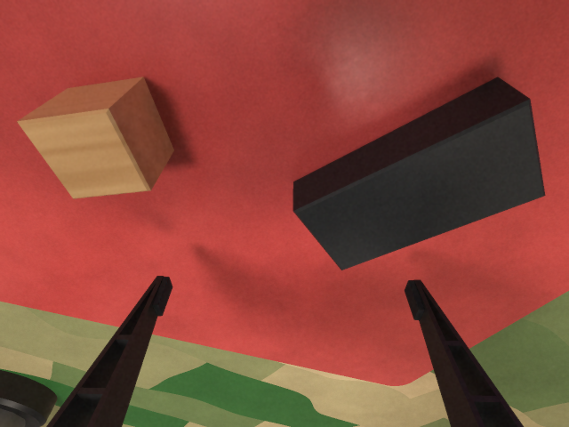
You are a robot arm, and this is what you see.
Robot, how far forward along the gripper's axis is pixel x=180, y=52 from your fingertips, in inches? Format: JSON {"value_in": 0.9}
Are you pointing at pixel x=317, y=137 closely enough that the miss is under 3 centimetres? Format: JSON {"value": false}
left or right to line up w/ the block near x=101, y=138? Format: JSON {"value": "left"}
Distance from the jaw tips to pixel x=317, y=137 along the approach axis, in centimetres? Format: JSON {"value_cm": 2.2}
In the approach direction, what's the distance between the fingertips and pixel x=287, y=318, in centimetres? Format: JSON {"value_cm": 2.6}
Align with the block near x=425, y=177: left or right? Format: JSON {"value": "right"}
